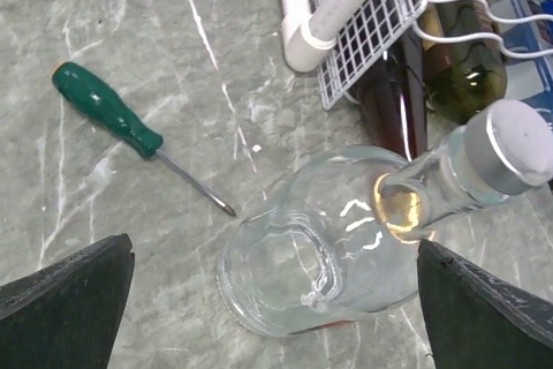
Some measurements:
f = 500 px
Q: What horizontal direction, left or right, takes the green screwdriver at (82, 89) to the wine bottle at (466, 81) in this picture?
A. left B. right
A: B
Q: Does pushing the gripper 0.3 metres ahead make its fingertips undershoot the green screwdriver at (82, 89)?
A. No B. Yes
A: A
